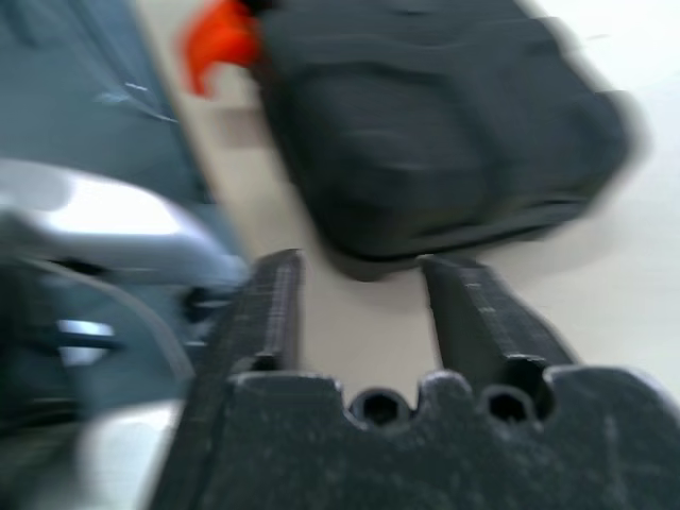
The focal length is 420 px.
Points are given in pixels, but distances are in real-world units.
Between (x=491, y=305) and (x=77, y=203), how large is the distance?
39.5 centimetres

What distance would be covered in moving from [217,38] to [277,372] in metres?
0.18

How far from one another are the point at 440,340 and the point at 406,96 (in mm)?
113

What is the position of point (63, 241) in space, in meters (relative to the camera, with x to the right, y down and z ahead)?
(-0.226, -0.008, 0.344)

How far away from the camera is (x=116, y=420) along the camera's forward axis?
0.27m

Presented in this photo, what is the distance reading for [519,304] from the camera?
7.8cm

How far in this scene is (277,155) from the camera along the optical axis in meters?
0.21

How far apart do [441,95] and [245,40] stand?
0.10 metres

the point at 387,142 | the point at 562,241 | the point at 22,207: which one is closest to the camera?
the point at 387,142

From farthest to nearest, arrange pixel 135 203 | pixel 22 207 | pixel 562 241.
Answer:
1. pixel 135 203
2. pixel 22 207
3. pixel 562 241

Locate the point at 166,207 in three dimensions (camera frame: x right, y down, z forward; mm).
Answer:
(-195, -50, 478)

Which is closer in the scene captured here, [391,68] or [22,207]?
[391,68]

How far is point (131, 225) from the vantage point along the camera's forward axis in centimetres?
41.6

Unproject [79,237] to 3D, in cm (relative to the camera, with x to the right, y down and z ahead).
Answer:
(-22.0, -1.2, 35.5)

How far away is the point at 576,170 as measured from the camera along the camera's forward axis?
0.17 metres

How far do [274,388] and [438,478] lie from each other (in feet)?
0.09

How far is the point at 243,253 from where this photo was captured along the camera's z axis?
196 mm

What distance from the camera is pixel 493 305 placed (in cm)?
7.7

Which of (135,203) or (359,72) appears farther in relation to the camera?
(135,203)

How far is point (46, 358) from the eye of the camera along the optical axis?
266 millimetres

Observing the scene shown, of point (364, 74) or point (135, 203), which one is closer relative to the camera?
point (364, 74)

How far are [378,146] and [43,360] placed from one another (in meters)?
0.25

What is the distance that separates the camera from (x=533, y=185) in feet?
0.54
